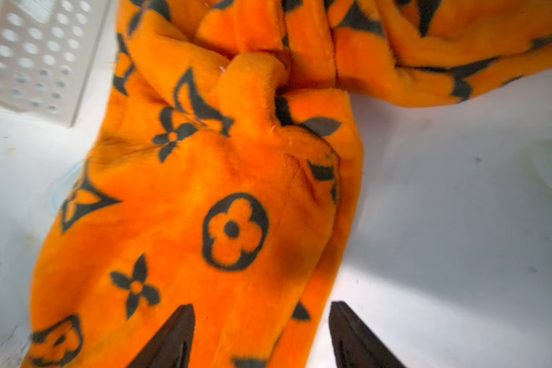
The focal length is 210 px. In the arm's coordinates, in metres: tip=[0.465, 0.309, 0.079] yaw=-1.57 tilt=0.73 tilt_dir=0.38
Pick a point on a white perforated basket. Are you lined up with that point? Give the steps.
White perforated basket: pixel (24, 41)
Spot straight below the gripper: (279, 287)
Error right in the picture ≈ -0.234 m
Error up in the picture ≈ 0.200 m
Picture right, in the arm's axes = (cos(yaw), sin(yaw)) = (cos(-1.57), sin(-1.57)) = (0.001, -1.000)
Picture up, in the arm's axes = (-sin(yaw), cos(yaw)) = (1.000, 0.001)
Move = error right × picture right + error up × picture up = -0.234 × (0.001, -1.000) + 0.200 × (1.000, 0.001) = (0.200, 0.234) m
Target = tip + move = (0.465, 0.309) + (0.200, 0.234) = (0.665, 0.543) m
Distance to move = √(0.200² + 0.234²) = 0.308 m
Lined up (within 0.02 m)? 0.308 ≥ 0.02, so no
